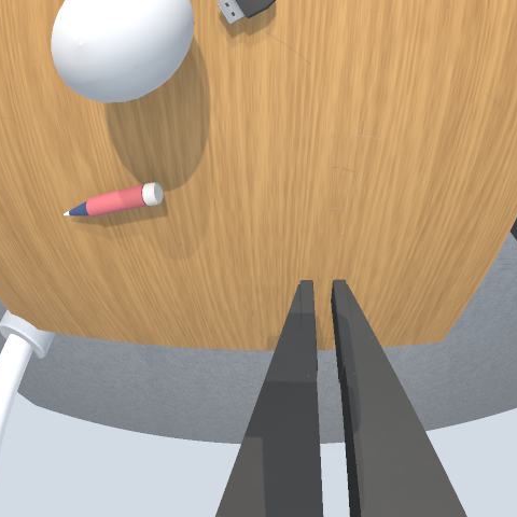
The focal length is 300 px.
If you want to line up with the marker seen at (x=120, y=200), is it a left or a right move?
A. right
B. left
B

sideways offset the ball seen at (x=120, y=45) vs gripper
A. 7.3 centimetres to the right
B. 7.3 centimetres to the left
B

How far from the tips of my gripper is the plug seen at (x=242, y=8)?
A. 8.3 centimetres
B. 14.1 centimetres
B

In which direction and by how much should the end effector translate sideways to align with the point at (x=52, y=126)?
A. 17.6 centimetres to the right
B. 17.6 centimetres to the left
B

